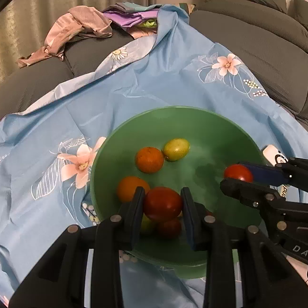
Which is closer to the camera if you compare the green bowl at (x=223, y=132) and the red tomato at (x=162, y=204)? The red tomato
Quick one: depth of pixel (x=196, y=188)? 8.2 inches
is pixel (x=189, y=272) closer than 2 inches to the camera No
If you measured straight from the green bowl at (x=223, y=132) to the red tomato at (x=162, y=204) with a ruler, what would you get? 6.0 inches
Say the depth of pixel (x=43, y=133). 12.4 inches
Estimate the true distance between pixel (x=271, y=109) and pixel (x=189, y=272). 18.2 inches
Estimate, in the real 3D scene, the distance from pixel (x=43, y=133) to pixel (x=257, y=219). 18.7 inches
